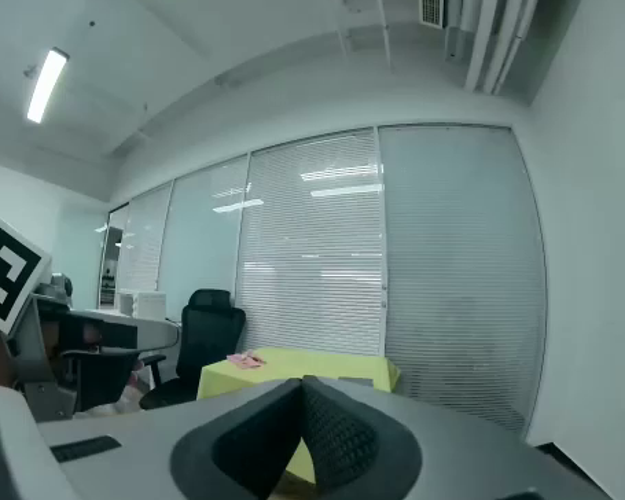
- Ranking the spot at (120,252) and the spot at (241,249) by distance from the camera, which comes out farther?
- the spot at (120,252)
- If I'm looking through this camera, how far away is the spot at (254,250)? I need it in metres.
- 1.5 metres
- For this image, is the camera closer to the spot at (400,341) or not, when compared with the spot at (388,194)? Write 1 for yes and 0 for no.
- 1
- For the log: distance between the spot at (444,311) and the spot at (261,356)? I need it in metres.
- 1.1 metres
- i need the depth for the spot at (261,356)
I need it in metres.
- 1.0 metres
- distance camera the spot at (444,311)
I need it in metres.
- 1.0 metres
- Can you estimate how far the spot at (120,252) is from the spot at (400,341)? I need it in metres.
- 3.4 metres
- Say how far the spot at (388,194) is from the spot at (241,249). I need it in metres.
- 1.1 metres
